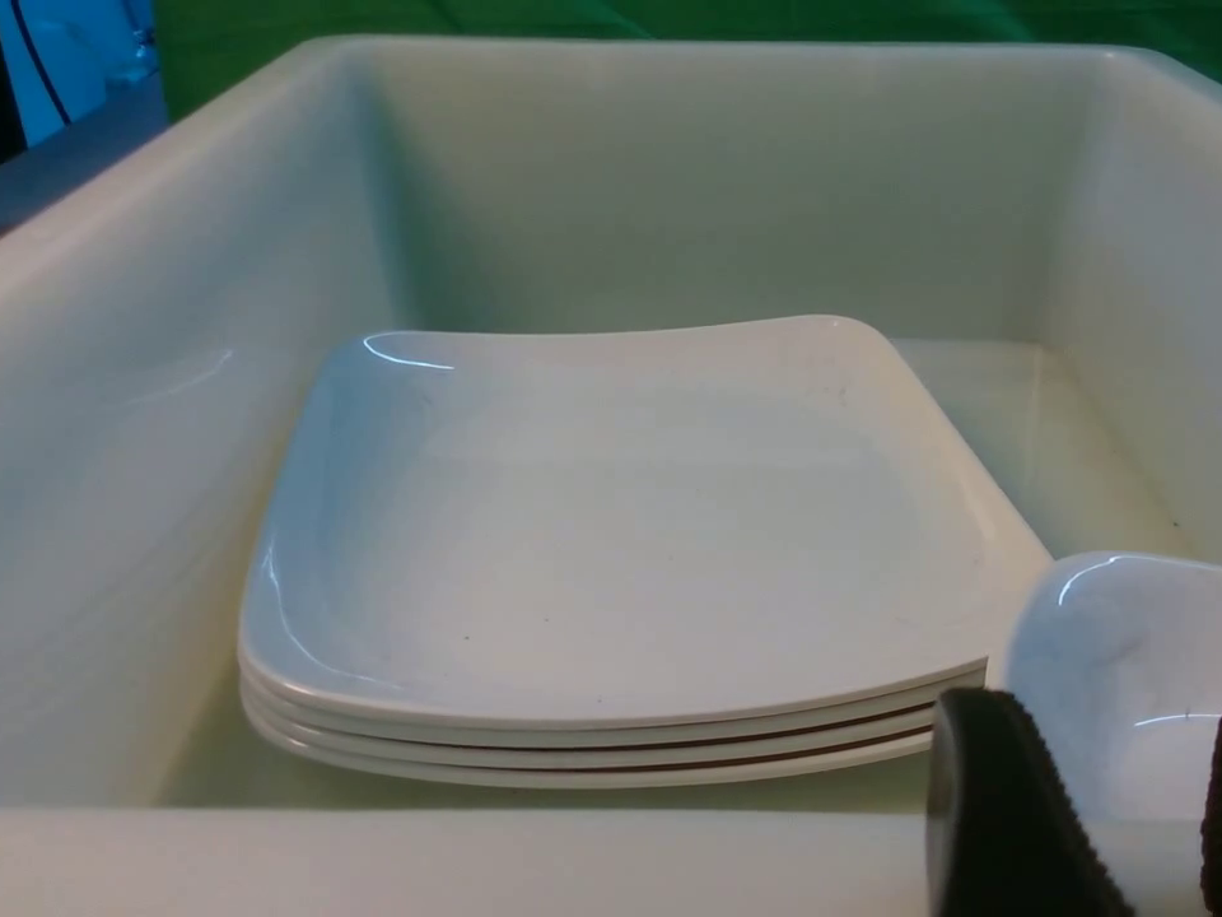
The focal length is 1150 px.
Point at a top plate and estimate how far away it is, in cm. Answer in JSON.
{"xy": [653, 526], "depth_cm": 38.3}
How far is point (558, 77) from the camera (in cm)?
52.0
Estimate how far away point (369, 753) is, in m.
0.289
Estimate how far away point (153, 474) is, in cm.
32.9
